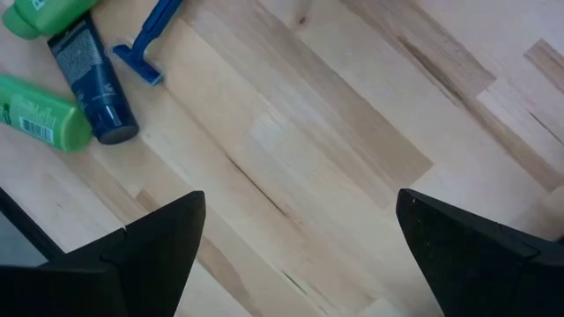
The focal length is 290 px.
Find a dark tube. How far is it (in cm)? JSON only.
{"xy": [92, 84], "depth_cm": 19.9}
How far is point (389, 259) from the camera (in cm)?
19.6
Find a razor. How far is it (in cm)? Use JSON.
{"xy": [145, 44], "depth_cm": 19.4}
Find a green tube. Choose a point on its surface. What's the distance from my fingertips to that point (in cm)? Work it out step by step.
Where the fingertips would meet: at (307, 206), depth ≈ 10.9 cm
Green tube: at (40, 114), depth ≈ 20.8 cm
Ahead = object depth − fingertip depth = 20.8 − 10.9 = 9.9 cm
Right of the fingertips ≈ -18.6 cm
Down from the fingertips ≈ -5.0 cm
Straight-line distance = √(ahead² + right² + down²) = √(9.9² + (-18.6)² + (-5.0)²) = 21.7 cm
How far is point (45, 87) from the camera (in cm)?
23.5
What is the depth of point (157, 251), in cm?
7.3
